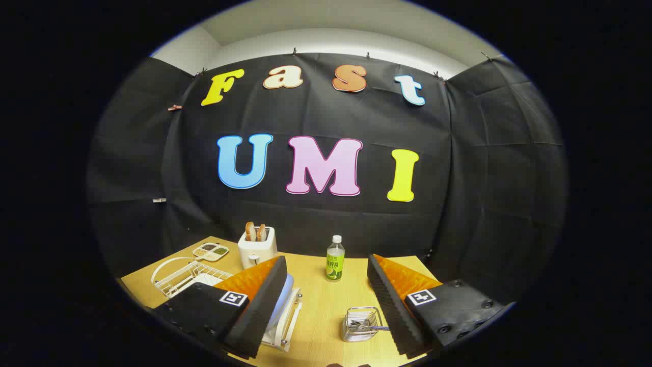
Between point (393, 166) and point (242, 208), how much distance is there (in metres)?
0.75

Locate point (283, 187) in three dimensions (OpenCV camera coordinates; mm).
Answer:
(-201, -15, 708)

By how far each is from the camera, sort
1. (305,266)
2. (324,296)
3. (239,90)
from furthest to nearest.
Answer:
(239,90), (305,266), (324,296)

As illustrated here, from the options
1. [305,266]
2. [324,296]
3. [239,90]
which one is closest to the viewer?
[324,296]

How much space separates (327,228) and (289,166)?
35.5 cm

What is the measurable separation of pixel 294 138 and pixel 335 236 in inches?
19.75

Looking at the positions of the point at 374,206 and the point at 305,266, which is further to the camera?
the point at 374,206

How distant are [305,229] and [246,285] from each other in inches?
26.05

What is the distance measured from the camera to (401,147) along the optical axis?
755 mm

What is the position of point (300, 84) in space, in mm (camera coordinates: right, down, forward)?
(-151, -624, 687)

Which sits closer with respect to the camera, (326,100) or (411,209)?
(326,100)

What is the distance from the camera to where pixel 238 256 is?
56.9cm

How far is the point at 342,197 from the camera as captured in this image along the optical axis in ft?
2.42

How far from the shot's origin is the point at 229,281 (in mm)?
84

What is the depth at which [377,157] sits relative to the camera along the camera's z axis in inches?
29.34

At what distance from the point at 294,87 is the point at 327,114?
0.26m

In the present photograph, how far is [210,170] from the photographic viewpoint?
667 millimetres

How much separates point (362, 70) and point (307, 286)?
122.1 cm

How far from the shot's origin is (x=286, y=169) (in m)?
0.70

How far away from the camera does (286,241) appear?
0.73 m

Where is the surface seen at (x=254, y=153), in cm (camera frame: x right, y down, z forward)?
(-33.8, -18.9, 68.3)

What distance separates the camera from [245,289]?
0.08 meters
